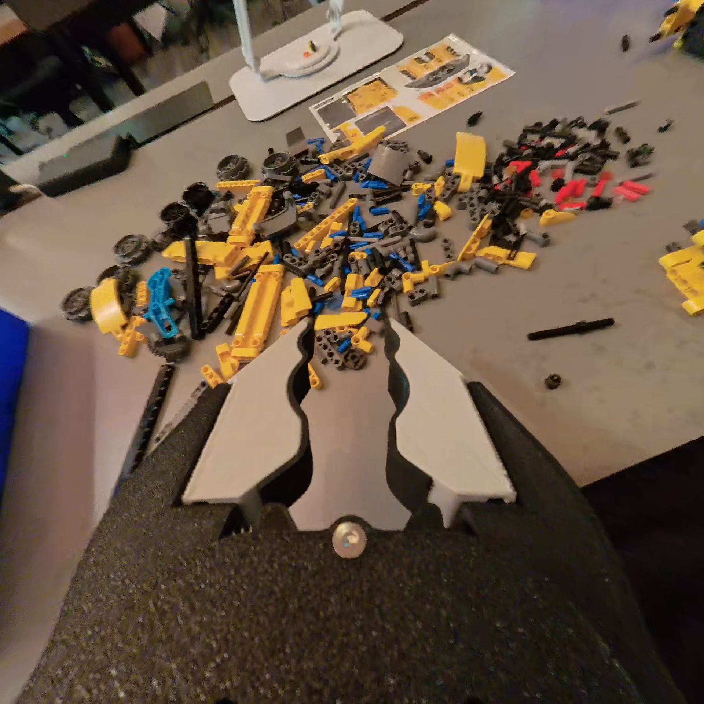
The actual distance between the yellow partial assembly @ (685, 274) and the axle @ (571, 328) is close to 7.3 cm.
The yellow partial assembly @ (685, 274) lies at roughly 17.7 cm from the camera.
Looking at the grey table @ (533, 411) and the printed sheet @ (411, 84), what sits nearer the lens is the grey table.
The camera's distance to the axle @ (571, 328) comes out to 18.2 cm.
